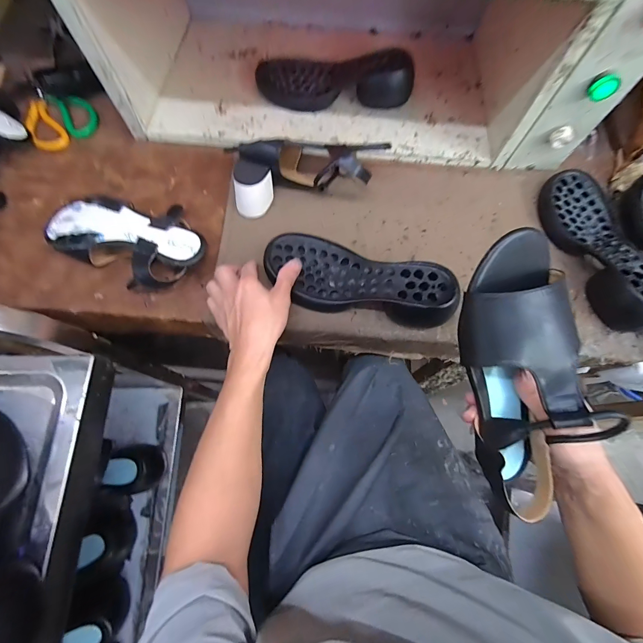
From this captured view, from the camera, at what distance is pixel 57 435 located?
0.346 m

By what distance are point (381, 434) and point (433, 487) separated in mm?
95

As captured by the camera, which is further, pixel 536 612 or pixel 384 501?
pixel 384 501

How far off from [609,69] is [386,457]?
54.2cm

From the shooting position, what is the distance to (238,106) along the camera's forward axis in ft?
1.760

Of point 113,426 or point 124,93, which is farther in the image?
point 113,426

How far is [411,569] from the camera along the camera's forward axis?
33.7 cm

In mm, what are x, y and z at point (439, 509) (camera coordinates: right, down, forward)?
(157, 249, 428)

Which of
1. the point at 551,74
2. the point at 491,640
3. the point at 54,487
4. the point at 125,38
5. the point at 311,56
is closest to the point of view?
the point at 491,640

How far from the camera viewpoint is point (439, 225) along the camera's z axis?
1.592ft

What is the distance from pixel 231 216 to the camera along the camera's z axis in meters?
0.478

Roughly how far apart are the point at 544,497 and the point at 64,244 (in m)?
0.593

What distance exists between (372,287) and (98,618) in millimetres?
613

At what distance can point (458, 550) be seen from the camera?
41.5 cm

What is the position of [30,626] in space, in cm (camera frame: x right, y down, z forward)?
(-25.3, 26.6, 28.2)

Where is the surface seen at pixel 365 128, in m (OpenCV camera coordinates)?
(0.073, -0.317, 0.531)

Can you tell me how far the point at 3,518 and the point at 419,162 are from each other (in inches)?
26.32

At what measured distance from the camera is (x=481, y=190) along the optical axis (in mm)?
505

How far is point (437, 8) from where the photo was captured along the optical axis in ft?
1.950

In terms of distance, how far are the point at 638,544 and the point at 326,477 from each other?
31.4 centimetres

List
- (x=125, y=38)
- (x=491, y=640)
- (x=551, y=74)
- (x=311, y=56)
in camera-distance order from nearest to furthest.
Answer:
(x=491, y=640)
(x=551, y=74)
(x=125, y=38)
(x=311, y=56)

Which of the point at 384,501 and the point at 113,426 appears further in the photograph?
the point at 113,426

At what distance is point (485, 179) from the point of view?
0.514 m
